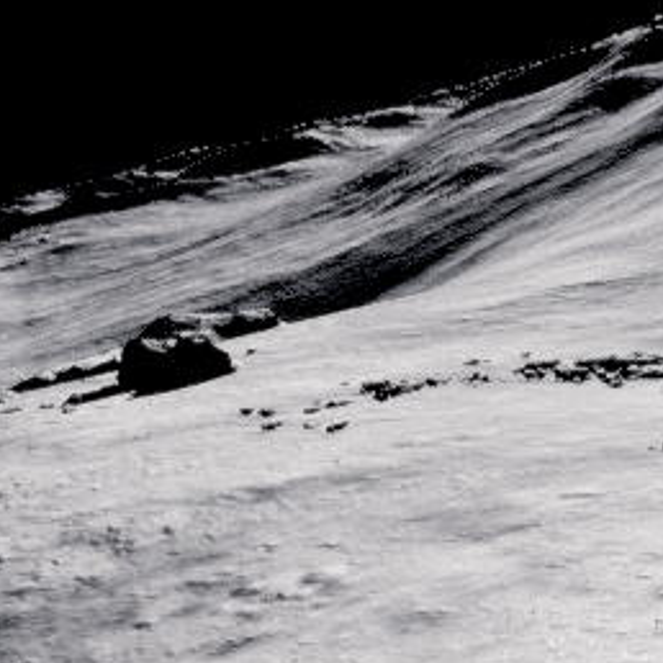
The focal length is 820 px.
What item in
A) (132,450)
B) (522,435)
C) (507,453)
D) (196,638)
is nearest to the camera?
(196,638)

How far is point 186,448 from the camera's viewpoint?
85.2 feet

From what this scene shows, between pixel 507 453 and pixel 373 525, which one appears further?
pixel 507 453

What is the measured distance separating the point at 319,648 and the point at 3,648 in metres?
6.45

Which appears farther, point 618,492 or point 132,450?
point 132,450

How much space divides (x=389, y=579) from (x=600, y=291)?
1588 inches

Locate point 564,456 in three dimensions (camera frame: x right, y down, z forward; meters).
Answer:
(4.82, 2.61, 16.20)

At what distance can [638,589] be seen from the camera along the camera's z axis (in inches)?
359

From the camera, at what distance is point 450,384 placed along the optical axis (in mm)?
30642

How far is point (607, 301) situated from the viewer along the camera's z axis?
45.1 meters

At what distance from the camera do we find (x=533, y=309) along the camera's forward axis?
156 feet

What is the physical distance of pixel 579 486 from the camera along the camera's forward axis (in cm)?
1386

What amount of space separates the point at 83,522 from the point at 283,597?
9.07 m

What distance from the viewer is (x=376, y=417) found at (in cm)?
2523

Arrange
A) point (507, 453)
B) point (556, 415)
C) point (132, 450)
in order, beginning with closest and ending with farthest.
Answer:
1. point (507, 453)
2. point (556, 415)
3. point (132, 450)

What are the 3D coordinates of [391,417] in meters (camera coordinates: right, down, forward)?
(1.95, 2.70, 24.74)

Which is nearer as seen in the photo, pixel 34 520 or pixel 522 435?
pixel 522 435

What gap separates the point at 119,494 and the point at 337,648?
42.1ft

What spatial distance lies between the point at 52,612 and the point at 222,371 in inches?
1198

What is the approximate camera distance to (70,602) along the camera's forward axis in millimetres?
15454

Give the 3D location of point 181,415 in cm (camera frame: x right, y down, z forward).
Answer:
(-542, 343, 3333)

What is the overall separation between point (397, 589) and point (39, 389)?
50107mm

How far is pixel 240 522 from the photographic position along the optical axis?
1709 cm
